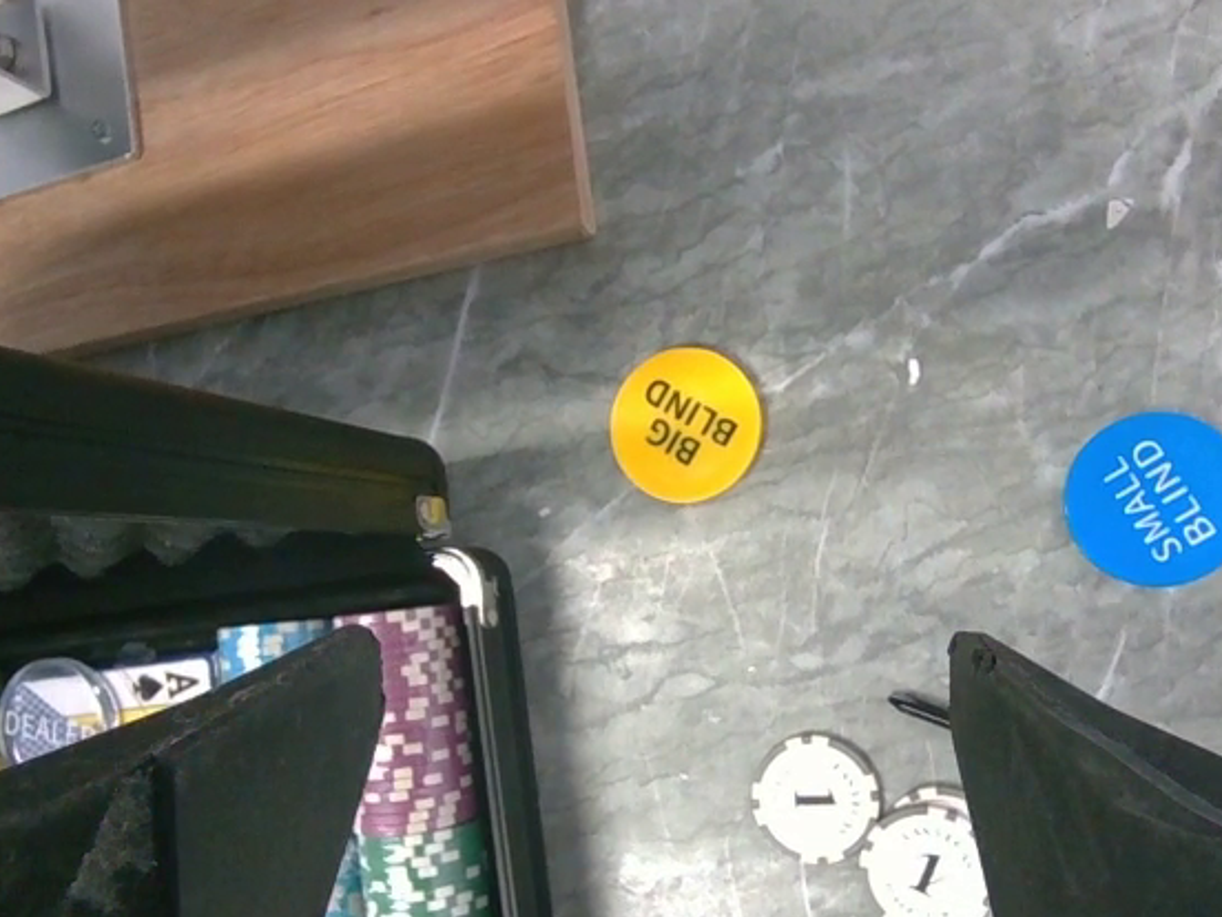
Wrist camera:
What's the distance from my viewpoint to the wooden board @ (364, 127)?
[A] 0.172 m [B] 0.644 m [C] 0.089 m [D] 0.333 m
D
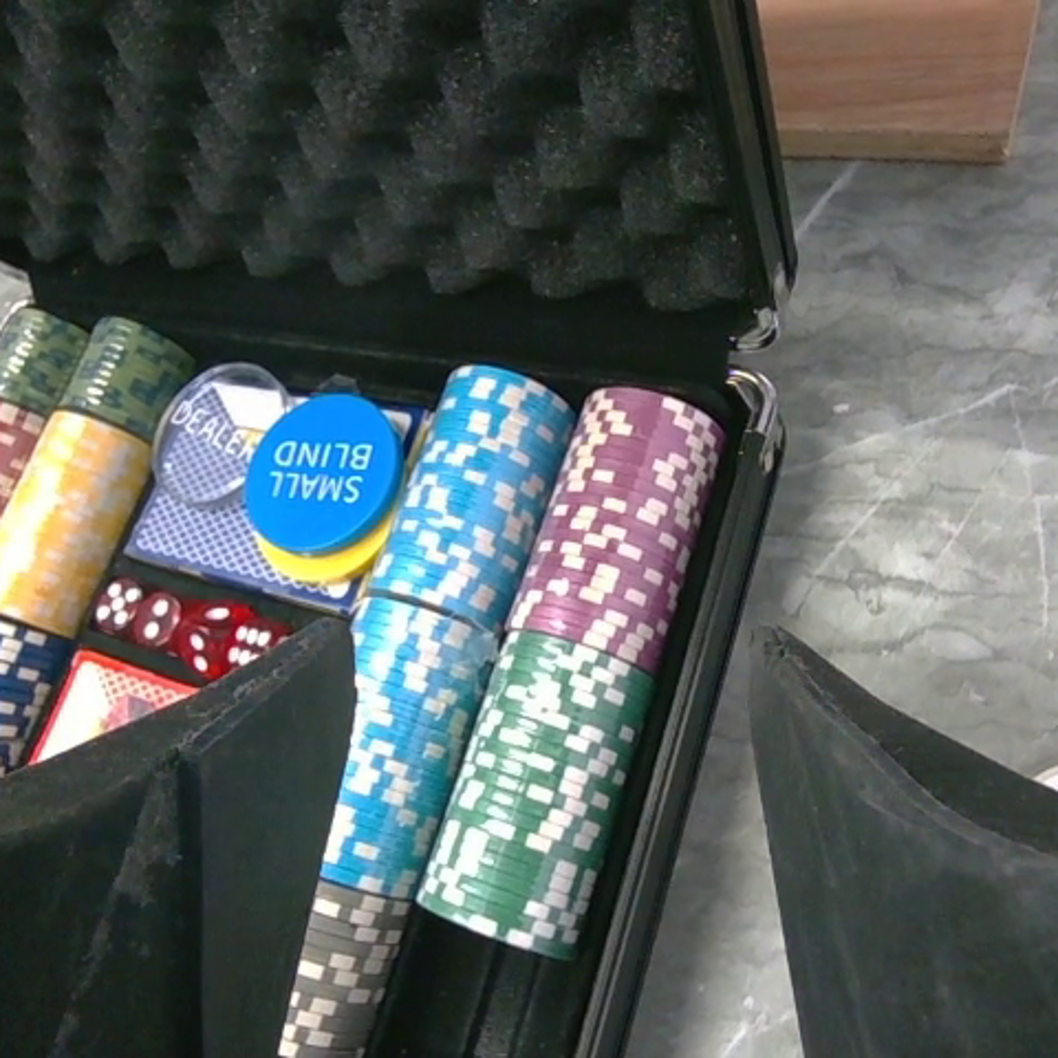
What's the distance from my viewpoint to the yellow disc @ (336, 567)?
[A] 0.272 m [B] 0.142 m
A
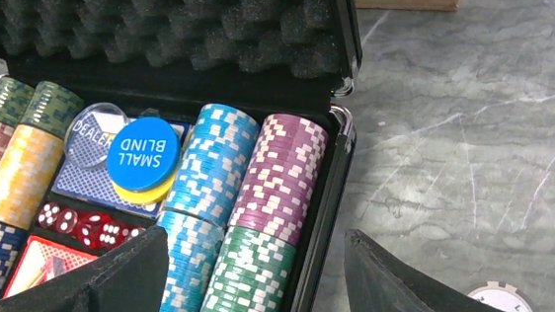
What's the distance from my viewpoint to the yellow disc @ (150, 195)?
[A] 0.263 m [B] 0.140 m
A
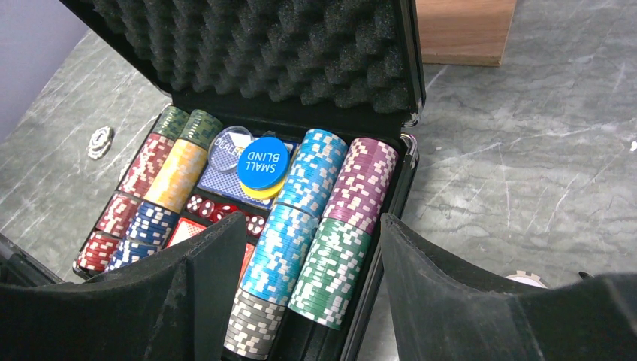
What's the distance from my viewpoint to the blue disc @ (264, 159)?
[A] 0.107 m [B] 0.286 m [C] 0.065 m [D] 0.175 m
B
